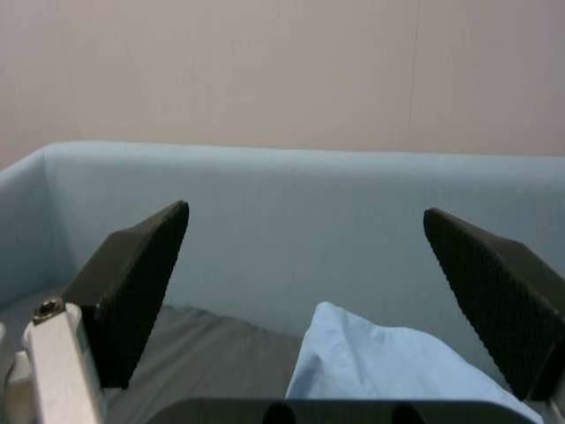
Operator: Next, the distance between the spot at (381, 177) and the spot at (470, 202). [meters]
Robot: Around 0.192 meters, point to point.
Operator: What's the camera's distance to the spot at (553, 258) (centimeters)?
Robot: Roughly 59.3 centimeters from the viewpoint.
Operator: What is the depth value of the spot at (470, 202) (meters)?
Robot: Depth: 0.624 meters.
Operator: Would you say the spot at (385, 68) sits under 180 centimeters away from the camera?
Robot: Yes
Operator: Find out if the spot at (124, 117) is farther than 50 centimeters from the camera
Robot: Yes
